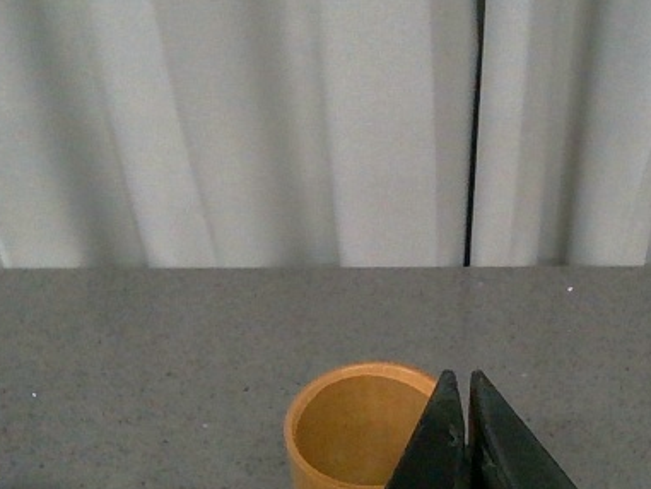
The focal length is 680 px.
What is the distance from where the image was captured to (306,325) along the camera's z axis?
59.0 cm

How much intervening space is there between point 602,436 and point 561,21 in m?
0.329

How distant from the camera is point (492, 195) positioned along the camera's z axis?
61.0 centimetres

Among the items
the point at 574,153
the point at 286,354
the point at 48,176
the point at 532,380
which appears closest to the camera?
the point at 532,380

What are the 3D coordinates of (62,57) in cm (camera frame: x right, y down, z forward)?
(-23.4, -16.7, 62.8)

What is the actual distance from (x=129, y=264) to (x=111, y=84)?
21.0 cm

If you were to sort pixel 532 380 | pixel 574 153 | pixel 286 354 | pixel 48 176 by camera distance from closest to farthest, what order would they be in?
1. pixel 532 380
2. pixel 286 354
3. pixel 574 153
4. pixel 48 176

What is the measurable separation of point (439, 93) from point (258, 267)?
248 mm

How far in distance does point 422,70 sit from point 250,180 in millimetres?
194

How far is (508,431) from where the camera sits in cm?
8.3

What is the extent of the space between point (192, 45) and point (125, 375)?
10.65 inches

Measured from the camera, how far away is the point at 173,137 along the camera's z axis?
61.1cm

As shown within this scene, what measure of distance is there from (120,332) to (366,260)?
23.4cm

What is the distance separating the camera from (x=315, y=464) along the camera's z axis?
12.96 inches

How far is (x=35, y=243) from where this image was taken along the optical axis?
2.347ft

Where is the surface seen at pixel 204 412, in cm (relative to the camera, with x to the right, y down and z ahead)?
(-8.8, 12.3, 50.8)

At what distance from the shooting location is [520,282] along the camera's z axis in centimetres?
62.6

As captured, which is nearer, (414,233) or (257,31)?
(257,31)

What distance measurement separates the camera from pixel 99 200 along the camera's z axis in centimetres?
71.1

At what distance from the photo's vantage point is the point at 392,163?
605 mm

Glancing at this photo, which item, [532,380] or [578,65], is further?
[578,65]

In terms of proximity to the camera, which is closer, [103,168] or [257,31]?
[257,31]

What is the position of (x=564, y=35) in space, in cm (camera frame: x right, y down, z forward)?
(20.1, -17.6, 55.3)
